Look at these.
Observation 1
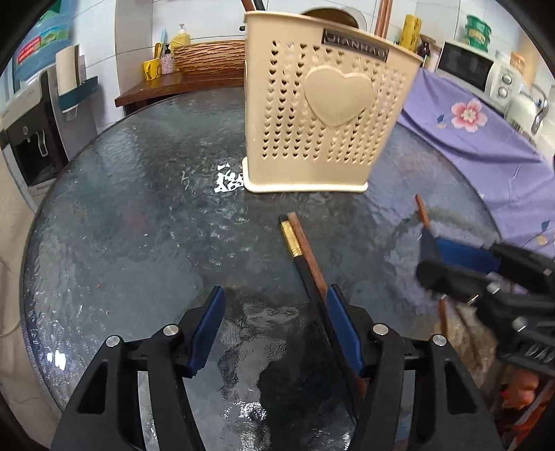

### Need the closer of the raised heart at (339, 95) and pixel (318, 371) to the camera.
pixel (318, 371)

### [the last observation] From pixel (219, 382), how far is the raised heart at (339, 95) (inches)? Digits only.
8.1

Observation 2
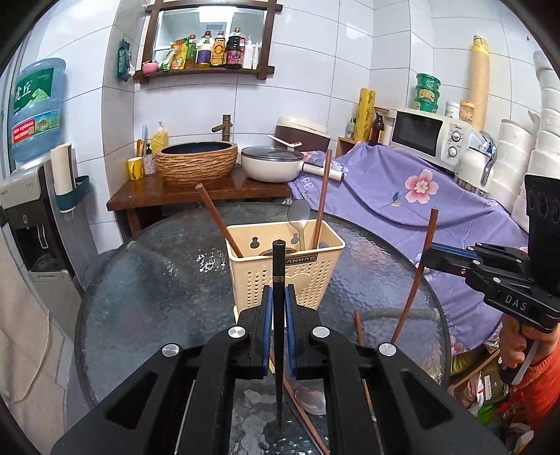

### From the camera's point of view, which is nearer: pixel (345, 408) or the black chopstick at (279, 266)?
pixel (345, 408)

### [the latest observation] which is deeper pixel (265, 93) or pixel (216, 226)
pixel (265, 93)

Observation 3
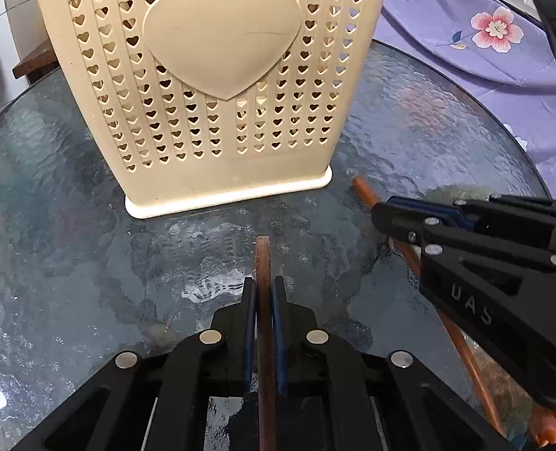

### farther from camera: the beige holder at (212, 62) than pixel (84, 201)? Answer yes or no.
No.

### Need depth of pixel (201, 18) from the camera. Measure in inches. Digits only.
2.8

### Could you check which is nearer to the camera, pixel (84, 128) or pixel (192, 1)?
pixel (192, 1)

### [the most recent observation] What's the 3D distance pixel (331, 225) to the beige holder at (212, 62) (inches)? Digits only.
4.3

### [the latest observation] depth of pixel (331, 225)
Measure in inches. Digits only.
6.3

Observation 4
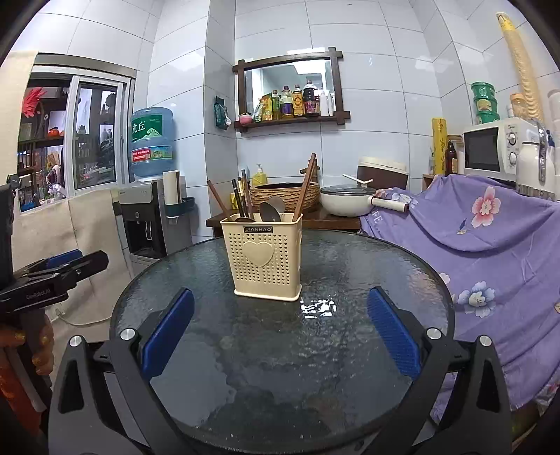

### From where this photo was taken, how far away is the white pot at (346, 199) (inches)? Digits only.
36.5

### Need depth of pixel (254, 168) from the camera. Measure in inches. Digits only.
57.7

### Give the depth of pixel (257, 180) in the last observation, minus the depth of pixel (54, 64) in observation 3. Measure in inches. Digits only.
37.8

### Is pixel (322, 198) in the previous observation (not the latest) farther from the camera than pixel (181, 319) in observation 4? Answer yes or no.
Yes.

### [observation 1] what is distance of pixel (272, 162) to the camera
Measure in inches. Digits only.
6.9

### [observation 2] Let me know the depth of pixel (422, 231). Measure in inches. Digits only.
27.5

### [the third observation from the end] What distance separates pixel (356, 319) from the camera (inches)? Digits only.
13.4

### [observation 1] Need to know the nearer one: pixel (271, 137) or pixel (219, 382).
pixel (219, 382)

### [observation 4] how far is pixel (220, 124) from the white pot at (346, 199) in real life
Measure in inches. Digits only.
33.1

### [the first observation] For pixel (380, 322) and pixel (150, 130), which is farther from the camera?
pixel (150, 130)

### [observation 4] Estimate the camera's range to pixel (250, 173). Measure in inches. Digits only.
58.3

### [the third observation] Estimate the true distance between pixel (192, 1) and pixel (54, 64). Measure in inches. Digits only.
30.1

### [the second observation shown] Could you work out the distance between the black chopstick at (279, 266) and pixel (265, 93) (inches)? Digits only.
49.1

